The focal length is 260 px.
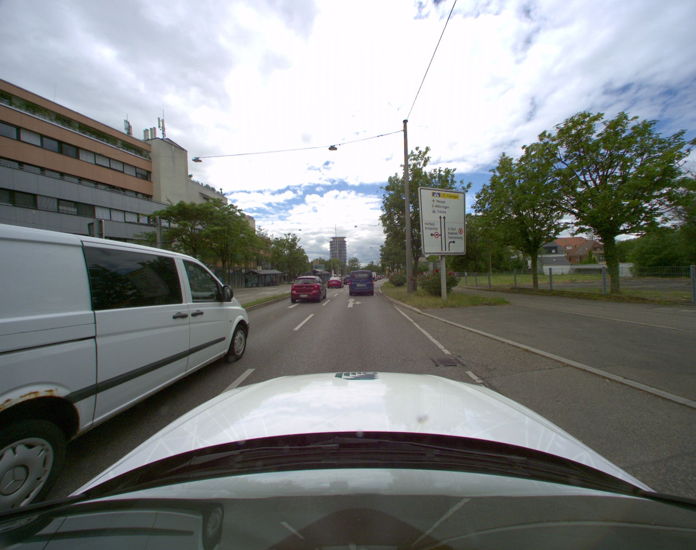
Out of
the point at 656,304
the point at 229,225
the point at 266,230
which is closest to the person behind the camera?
the point at 656,304

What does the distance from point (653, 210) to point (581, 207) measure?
305 centimetres

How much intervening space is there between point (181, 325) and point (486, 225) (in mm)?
16838

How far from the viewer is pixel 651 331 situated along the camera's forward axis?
5.28 meters

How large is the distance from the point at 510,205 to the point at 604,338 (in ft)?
29.2

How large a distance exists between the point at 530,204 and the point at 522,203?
0.27 metres

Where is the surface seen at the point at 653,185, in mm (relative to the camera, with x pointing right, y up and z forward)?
(11591, 3342, 10036)

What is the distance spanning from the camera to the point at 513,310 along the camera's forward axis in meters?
8.86

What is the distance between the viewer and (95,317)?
2.10 metres

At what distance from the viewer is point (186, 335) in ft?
10.6

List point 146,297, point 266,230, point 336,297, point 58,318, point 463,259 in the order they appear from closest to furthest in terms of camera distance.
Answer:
point 58,318 → point 146,297 → point 336,297 → point 266,230 → point 463,259

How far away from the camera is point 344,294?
21114mm

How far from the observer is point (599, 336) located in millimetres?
5187

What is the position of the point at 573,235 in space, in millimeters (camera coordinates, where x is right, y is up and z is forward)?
(9435, 1599, 11153)

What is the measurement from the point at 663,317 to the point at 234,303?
32.6 ft

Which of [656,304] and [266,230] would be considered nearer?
[656,304]

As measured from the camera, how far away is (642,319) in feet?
20.7

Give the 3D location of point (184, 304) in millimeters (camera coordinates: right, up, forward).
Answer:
(-2110, -379, 3254)

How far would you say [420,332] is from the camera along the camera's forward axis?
690 centimetres

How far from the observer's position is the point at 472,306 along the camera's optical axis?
10.3 metres

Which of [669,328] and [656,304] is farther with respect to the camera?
[656,304]

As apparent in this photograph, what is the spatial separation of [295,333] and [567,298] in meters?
11.1

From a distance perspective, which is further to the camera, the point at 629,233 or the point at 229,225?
the point at 229,225
